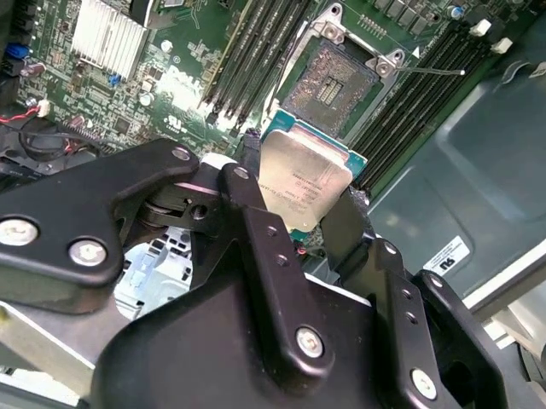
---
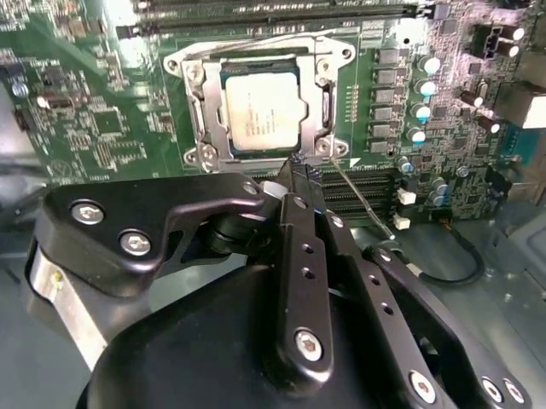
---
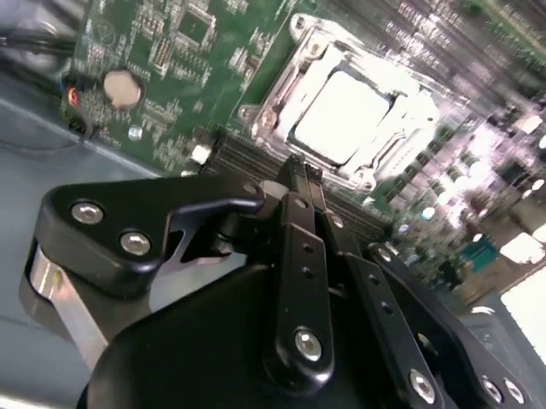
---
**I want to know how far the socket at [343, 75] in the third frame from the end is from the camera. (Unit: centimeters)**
25.1 centimetres.

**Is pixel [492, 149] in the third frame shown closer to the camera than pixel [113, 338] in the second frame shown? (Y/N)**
N.

